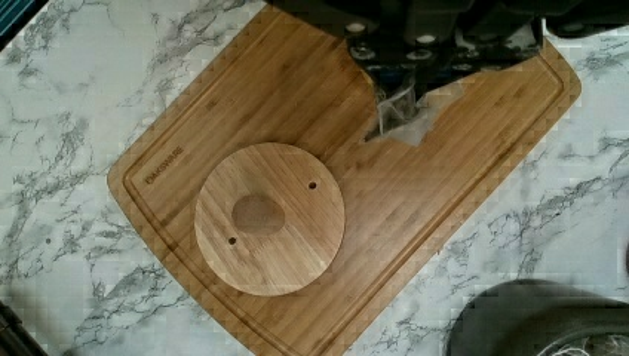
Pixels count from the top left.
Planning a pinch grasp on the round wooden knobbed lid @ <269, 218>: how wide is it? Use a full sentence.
The round wooden knobbed lid @ <269, 218> is approximately 5.5 inches in width.

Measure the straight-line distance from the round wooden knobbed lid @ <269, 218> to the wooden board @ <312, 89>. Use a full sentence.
distance from the round wooden knobbed lid @ <269, 218> to the wooden board @ <312, 89> is roughly 6.1 inches

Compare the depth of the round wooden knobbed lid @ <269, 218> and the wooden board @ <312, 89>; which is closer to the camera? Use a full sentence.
When the round wooden knobbed lid @ <269, 218> and the wooden board @ <312, 89> are compared by distance to the camera, the closer is the round wooden knobbed lid.

